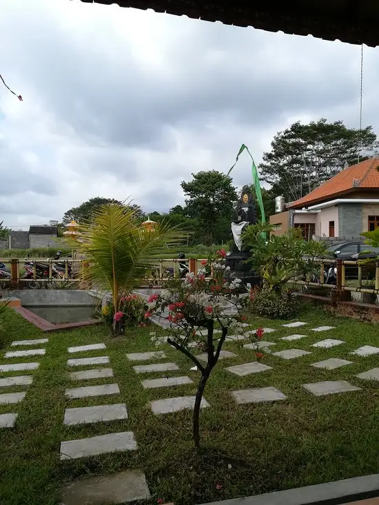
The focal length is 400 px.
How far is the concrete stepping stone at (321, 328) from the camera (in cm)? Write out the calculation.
Edge pixels: (311, 330), (334, 327)
True span ≈ 34.3 cm
Span in pixels = √((334 - 311)² + (330 - 327)²) = 23 px
Distance from the camera = focal length × true span / span in pixels = 400 × 34.3 / 23 = 596.5 cm
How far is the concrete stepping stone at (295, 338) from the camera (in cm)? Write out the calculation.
Edge pixels: (281, 339), (305, 335)
True span ≈ 33.1 cm
Span in pixels = √((305 - 281)² + (339 - 335)²) = 24 px
Distance from the camera = focal length × true span / span in pixels = 400 × 33.1 / 24 = 551.7 cm
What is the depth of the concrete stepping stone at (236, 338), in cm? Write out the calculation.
Edge pixels: (225, 339), (244, 336)
True span ≈ 24.0 cm
Span in pixels = √((244 - 225)² + (339 - 336)²) = 19 px
Distance from the camera = focal length × true span / span in pixels = 400 × 24.0 / 19 = 505.3 cm
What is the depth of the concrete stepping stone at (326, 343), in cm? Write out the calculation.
Edge pixels: (312, 346), (342, 341)
True span ≈ 38.5 cm
Span in pixels = √((342 - 312)² + (346 - 341)²) = 30 px
Distance from the camera = focal length × true span / span in pixels = 400 × 38.5 / 30 = 513.3 cm
